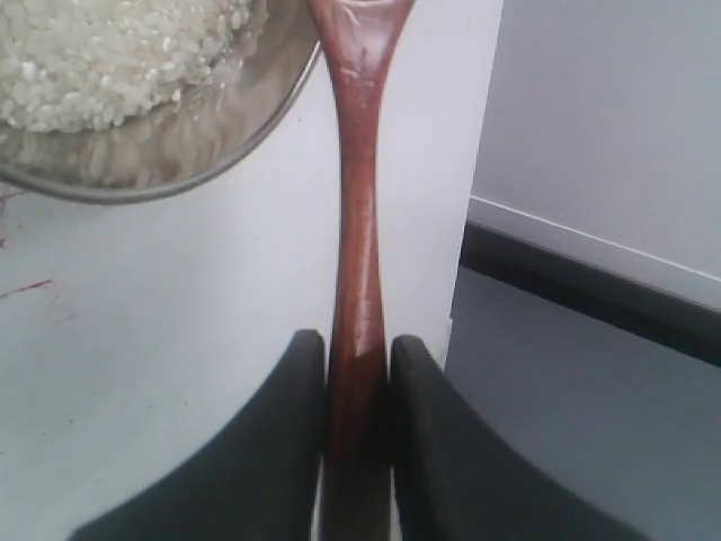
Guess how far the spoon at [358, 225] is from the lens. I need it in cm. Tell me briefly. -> That's 11.0 cm.
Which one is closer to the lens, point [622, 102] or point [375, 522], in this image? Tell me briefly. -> It looks like point [375, 522] is nearer.
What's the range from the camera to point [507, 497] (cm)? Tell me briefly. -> About 6.4 cm.
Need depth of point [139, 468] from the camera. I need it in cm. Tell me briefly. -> I'd estimate 27.3 cm.
